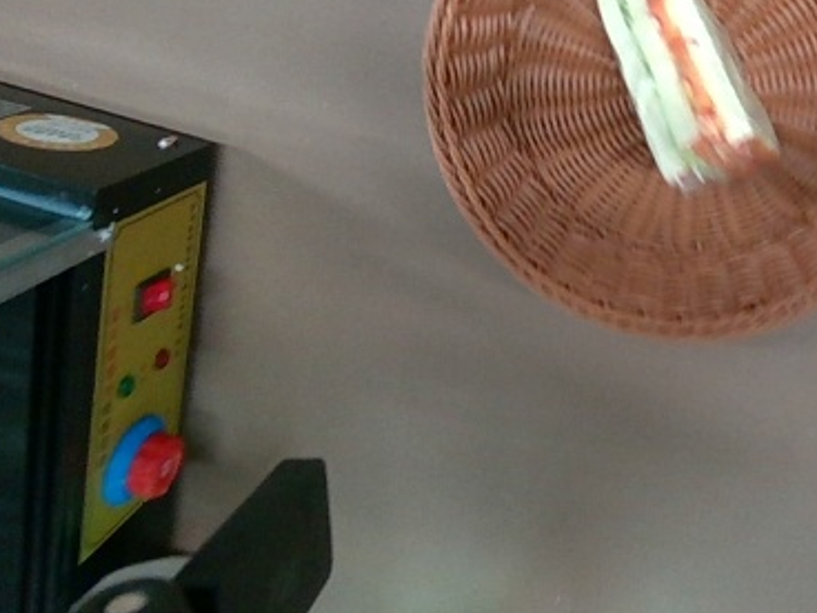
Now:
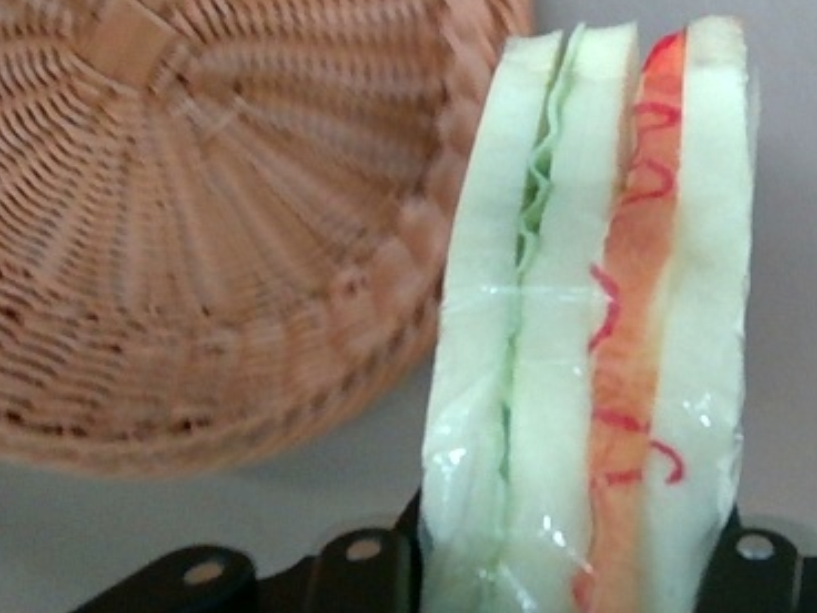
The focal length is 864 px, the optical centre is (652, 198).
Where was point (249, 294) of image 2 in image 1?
[755, 226]
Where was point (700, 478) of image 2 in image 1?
moved
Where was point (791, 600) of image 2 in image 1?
on the gripper
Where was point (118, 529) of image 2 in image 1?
[667, 389]
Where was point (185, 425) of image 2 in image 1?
[746, 306]
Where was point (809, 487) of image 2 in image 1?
out of view
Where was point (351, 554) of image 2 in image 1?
on the gripper
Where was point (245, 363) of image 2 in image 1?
[765, 267]
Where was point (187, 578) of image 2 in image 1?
on the gripper
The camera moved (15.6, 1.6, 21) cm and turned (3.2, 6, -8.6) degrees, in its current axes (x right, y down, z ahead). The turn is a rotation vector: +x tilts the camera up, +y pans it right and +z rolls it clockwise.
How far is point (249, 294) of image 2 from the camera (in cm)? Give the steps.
Same point in image 1: (755, 226)
Lens distortion: small
Corrected for the turn = (755, 226) rotated by (-3.2, -6, 8.6) degrees = (656, 282)
Shift in x = 656 - 249 = 407 px
Pixels from centre = 656 - 652 = 4 px
Depth = (focal length * move right - pixels from centre * move ahead) / shift = (864 * 15.6 - 4 * 21) / 407 = (13478.4 - 84) / 407 = 13394.4 / 407 = 32.9 cm
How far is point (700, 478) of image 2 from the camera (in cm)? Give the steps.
Same point in image 1: it moved, so can't triangulate
Depth by eye ~ 12.5 cm
